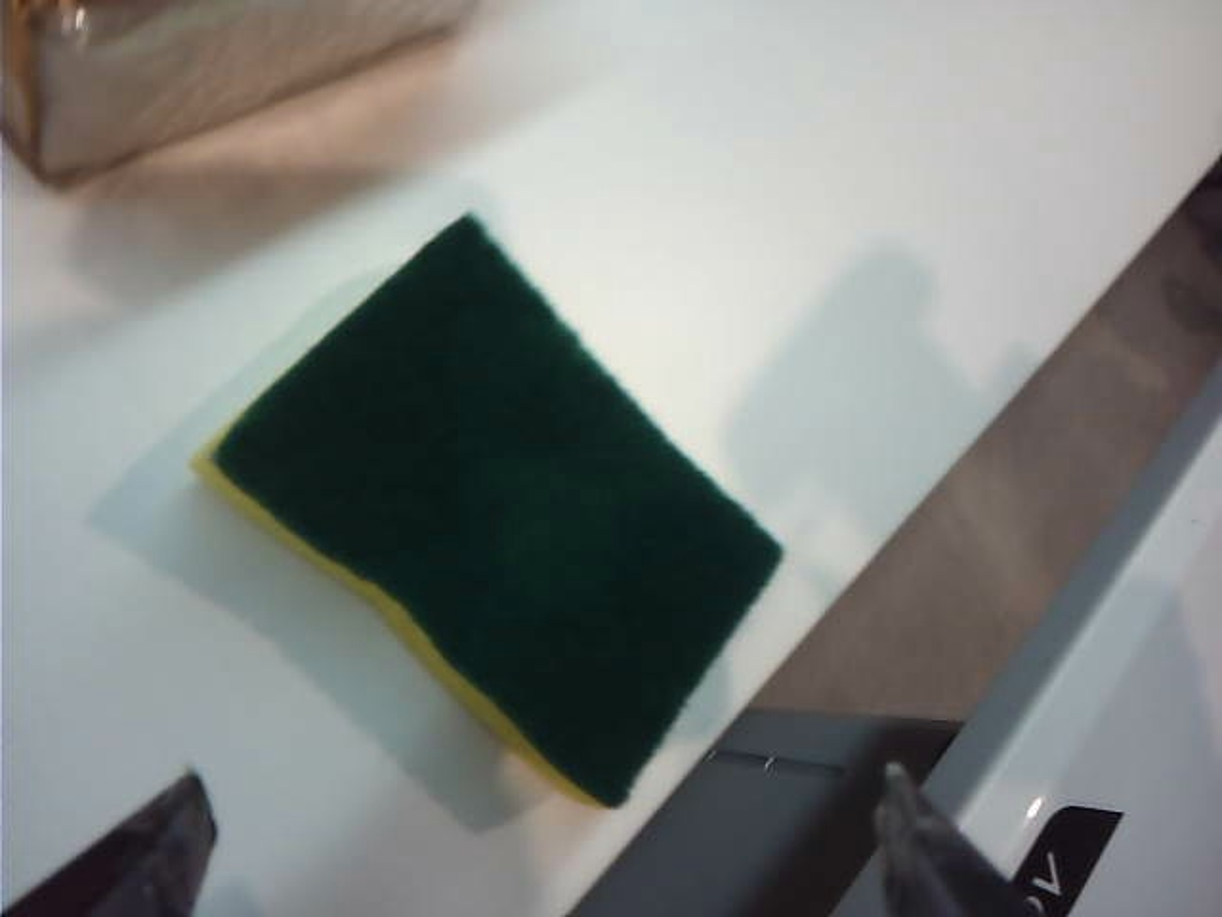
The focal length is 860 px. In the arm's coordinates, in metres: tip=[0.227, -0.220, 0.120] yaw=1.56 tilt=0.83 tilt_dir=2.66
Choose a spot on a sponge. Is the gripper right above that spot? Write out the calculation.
Sponge: pixel (447, 453)
Going straight down, the gripper lands at: (371, 730)
Gap right in the picture ≈ 0.003 m
Gap up in the picture ≈ 0.052 m
Picture right, in the arm's axes = (cos(yaw), sin(yaw)) = (cos(1.56), sin(1.56)) = (0.011, 1.000)
Picture up, in the arm's axes = (-sin(yaw), cos(yaw)) = (-1.000, 0.011)
Move = gap right × picture right + gap up × picture up = 0.003 × (0.011, 1.000) + 0.052 × (-1.000, 0.011) = (-0.052, 0.004) m
Goal = tip + move = (0.227, -0.220) + (-0.052, 0.004) = (0.175, -0.216) m
Length of the move = √((-0.052)² + 0.004²) = 0.052 m
Lined up (within 0.02 m)? 0.052 ≥ 0.02, so no
